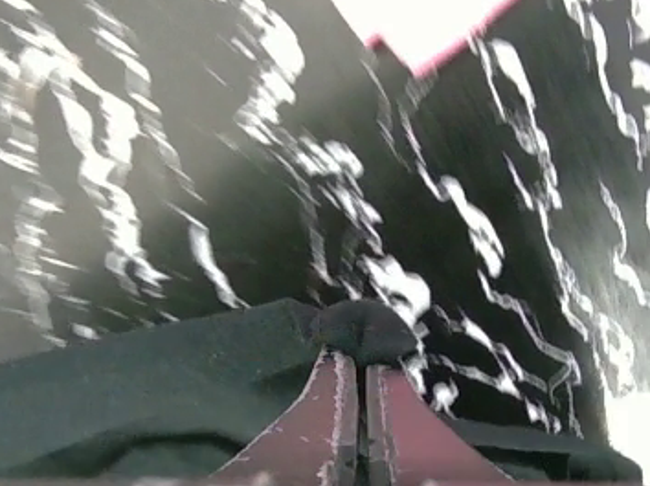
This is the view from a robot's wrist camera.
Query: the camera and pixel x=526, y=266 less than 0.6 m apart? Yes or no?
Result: Yes.
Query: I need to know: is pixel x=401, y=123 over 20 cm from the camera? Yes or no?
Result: Yes.
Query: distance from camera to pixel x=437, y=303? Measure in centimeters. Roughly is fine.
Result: Roughly 39 cm.
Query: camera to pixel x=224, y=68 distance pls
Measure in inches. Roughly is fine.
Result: Roughly 16 in.
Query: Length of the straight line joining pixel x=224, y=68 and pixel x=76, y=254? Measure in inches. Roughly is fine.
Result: Roughly 6 in.
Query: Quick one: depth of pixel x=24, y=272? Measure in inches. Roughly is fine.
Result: Roughly 18 in.
